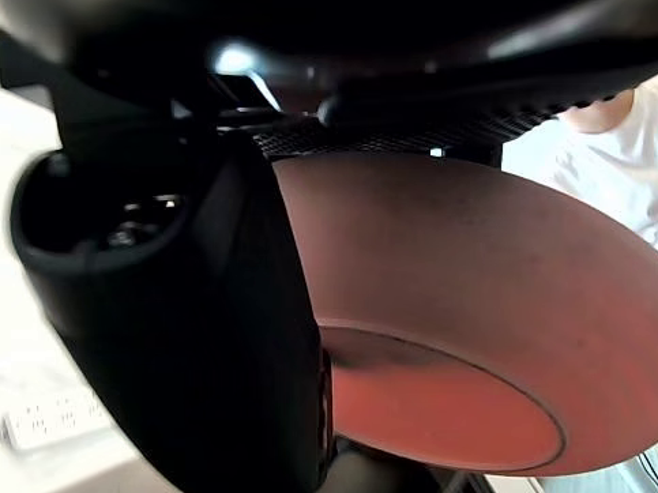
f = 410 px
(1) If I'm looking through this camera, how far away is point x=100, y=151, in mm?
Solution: approximately 57 mm
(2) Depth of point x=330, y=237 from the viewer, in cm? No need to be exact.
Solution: approximately 9 cm
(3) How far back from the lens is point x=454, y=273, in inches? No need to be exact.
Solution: approximately 3 in
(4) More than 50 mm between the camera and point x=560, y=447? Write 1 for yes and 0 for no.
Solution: 1
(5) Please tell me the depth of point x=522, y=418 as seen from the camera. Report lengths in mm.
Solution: approximately 122 mm
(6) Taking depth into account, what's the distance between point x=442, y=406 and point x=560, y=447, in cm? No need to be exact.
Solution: approximately 4 cm
